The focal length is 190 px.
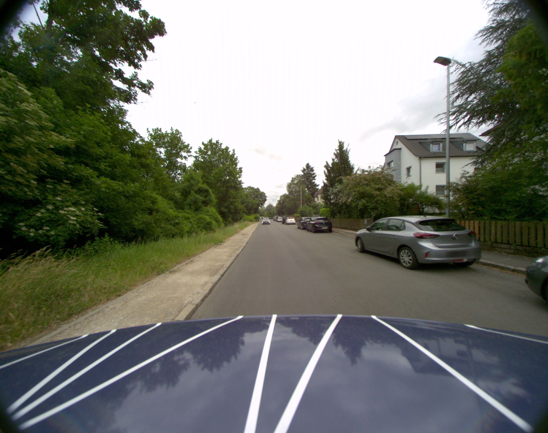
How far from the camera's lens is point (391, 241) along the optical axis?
5.73 metres

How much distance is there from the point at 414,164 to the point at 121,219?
29.5 metres

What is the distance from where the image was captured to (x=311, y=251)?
8.63 meters

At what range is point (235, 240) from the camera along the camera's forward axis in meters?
13.8

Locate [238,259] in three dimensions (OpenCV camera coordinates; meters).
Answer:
(-1.48, 1.66, 7.85)

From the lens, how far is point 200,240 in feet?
32.7

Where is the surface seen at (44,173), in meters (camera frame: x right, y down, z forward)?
(-5.84, -1.13, 4.87)

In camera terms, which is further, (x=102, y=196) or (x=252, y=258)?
(x=252, y=258)

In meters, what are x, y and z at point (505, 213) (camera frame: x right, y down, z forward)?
(8.02, -0.18, 6.70)

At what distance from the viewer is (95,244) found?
7568 millimetres

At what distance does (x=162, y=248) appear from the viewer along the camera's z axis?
7058 mm

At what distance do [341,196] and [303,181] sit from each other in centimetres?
6230

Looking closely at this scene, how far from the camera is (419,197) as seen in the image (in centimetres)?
1985

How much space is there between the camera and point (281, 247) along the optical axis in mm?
10107

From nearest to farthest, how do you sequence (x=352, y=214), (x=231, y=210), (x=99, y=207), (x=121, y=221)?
(x=99, y=207)
(x=121, y=221)
(x=352, y=214)
(x=231, y=210)

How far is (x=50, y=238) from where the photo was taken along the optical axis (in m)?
4.71

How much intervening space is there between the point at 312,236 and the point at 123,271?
462 inches

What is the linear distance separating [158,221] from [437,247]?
11.2 m

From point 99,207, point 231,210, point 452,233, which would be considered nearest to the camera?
point 452,233

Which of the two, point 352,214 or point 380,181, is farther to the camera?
point 352,214

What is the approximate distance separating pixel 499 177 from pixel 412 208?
516 inches

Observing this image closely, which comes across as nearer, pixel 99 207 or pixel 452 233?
pixel 452 233

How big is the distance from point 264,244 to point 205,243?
3.37 metres
